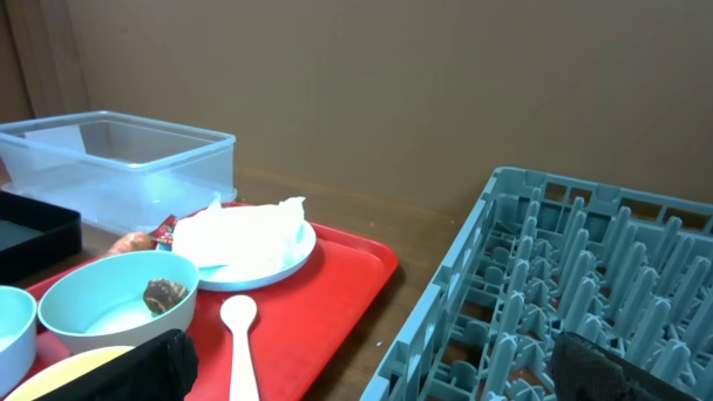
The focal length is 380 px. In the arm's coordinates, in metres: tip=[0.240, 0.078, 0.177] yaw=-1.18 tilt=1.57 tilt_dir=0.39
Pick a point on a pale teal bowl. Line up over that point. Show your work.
Pale teal bowl: pixel (17, 300)
Going straight down, the gripper lands: below the image
Error right in the image ~ -0.283 m
Error up in the image ~ 0.179 m
Image right, in the arm's axes = (cos(yaw), sin(yaw)) = (cos(-1.18), sin(-1.18)) = (0.381, -0.925)
Image up, in the arm's axes = (-sin(yaw), cos(yaw)) = (0.925, 0.381)
Move = error right * image right + error up * image up = -0.283 * (0.381, -0.925) + 0.179 * (0.925, 0.381) = (0.058, 0.330) m
Goal = tip + move = (0.240, 0.078) + (0.058, 0.330) = (0.298, 0.408) m
Length of the move = sqrt(0.058**2 + 0.330**2) = 0.335 m
Lined up before the move (within 0.02 m)? 0.335 >= 0.02, so no
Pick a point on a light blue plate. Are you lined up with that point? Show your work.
Light blue plate: pixel (225, 277)
Going straight down, the gripper lands: below the image
Error right in the image ~ -0.141 m
Error up in the image ~ 0.259 m
Image right, in the arm's axes = (cos(yaw), sin(yaw)) = (cos(-1.18), sin(-1.18)) = (0.381, -0.925)
Image up, in the arm's axes = (-sin(yaw), cos(yaw)) = (0.925, 0.381)
Move = error right * image right + error up * image up = -0.141 * (0.381, -0.925) + 0.259 * (0.925, 0.381) = (0.186, 0.229) m
Goal = tip + move = (0.240, 0.078) + (0.186, 0.229) = (0.426, 0.307) m
Length of the move = sqrt(0.186**2 + 0.229**2) = 0.295 m
Lined up (within 0.02 m)? 0.295 >= 0.02, so no
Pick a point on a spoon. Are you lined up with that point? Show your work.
Spoon: pixel (238, 312)
Going straight down, the gripper lands: below the image
Error right in the image ~ -0.117 m
Error up in the image ~ 0.225 m
Image right, in the arm's axes = (cos(yaw), sin(yaw)) = (cos(-1.18), sin(-1.18)) = (0.381, -0.925)
Image up, in the arm's axes = (-sin(yaw), cos(yaw)) = (0.925, 0.381)
Move = error right * image right + error up * image up = -0.117 * (0.381, -0.925) + 0.225 * (0.925, 0.381) = (0.164, 0.194) m
Goal = tip + move = (0.240, 0.078) + (0.164, 0.194) = (0.404, 0.272) m
Length of the move = sqrt(0.164**2 + 0.194**2) = 0.254 m
Lined up (within 0.02 m)? 0.254 >= 0.02, so no
